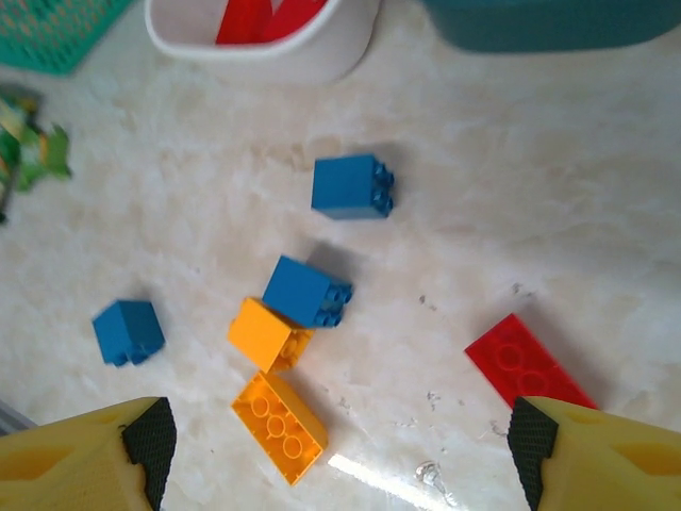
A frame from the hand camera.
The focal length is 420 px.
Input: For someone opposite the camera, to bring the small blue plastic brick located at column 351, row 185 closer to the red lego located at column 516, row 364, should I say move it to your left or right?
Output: Left
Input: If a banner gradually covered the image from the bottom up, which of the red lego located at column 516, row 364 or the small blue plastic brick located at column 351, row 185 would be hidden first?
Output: The red lego
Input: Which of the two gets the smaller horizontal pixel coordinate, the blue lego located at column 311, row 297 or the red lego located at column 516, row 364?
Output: The blue lego
